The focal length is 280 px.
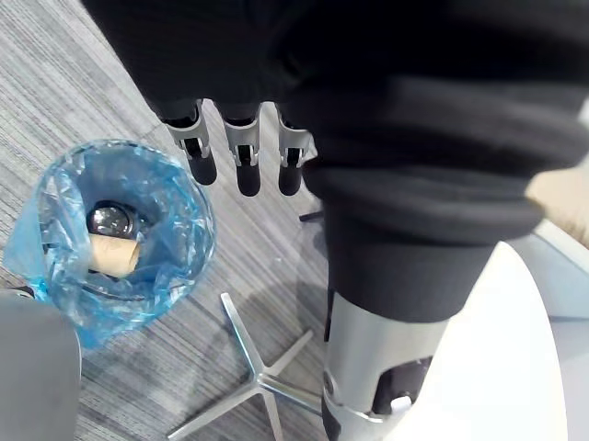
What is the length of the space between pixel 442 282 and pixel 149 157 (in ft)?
1.42

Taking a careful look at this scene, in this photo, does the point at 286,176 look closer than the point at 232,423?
Yes

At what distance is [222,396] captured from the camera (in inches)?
24.96

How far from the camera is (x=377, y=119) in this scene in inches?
2.04

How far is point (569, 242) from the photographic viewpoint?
50.5cm

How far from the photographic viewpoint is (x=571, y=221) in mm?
620

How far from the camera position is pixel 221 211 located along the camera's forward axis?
693mm

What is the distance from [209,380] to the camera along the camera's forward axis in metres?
0.62

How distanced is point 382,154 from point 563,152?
3.2cm

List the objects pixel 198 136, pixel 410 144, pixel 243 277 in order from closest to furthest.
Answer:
pixel 410 144, pixel 198 136, pixel 243 277

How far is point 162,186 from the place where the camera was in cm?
44.3

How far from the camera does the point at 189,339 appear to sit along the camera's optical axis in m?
0.61

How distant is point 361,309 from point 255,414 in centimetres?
75.1

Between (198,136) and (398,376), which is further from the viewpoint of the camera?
(198,136)

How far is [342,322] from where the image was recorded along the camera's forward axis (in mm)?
78

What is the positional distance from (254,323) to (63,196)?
48.8 centimetres

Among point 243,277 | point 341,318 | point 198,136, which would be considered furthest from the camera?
point 243,277

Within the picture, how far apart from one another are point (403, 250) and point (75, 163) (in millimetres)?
427

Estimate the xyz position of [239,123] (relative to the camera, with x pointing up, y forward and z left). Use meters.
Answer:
(0.048, 0.128, 0.028)

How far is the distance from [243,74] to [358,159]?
0.04 m

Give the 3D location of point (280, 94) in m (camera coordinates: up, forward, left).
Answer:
(0.033, 0.068, 0.005)

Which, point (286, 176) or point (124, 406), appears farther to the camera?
point (124, 406)

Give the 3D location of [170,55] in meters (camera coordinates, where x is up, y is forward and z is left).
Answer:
(0.041, 0.066, 0.031)
